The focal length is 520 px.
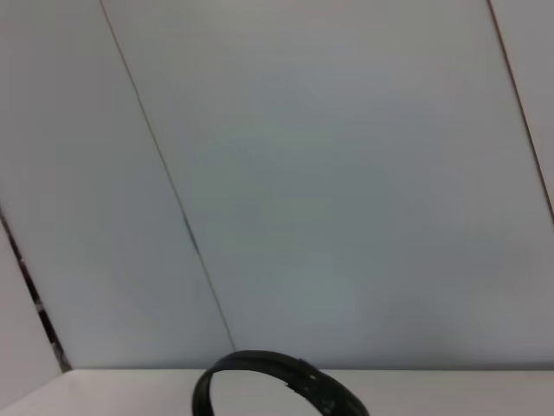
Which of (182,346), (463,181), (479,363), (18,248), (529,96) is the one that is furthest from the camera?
(18,248)

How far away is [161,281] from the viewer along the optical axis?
27.68 inches

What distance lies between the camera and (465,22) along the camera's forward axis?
40.4cm

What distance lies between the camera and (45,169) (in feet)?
2.51

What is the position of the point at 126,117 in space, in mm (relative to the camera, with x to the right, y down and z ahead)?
(-189, -111, 640)

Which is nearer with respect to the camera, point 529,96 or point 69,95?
point 529,96

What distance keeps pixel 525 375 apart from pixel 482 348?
4.4cm

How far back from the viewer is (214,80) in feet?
1.81

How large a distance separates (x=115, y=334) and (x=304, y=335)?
351 mm

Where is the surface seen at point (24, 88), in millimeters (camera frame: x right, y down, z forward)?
(-357, -166, 731)

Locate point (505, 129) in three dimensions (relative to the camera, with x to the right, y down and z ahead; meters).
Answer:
(0.174, -0.062, 0.413)

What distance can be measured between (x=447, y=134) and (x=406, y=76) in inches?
2.35

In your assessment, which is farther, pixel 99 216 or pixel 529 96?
pixel 99 216

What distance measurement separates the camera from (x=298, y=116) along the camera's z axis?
0.51 metres

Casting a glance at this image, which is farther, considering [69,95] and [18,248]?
[18,248]

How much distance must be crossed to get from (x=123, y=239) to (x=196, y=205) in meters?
0.16

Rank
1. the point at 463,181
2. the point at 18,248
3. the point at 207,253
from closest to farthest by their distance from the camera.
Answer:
the point at 463,181, the point at 207,253, the point at 18,248

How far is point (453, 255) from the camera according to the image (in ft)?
1.53

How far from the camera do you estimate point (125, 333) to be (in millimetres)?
785

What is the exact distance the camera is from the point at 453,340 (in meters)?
0.49

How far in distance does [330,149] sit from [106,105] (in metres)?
0.31

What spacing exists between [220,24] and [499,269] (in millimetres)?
349

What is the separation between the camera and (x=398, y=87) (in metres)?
0.45
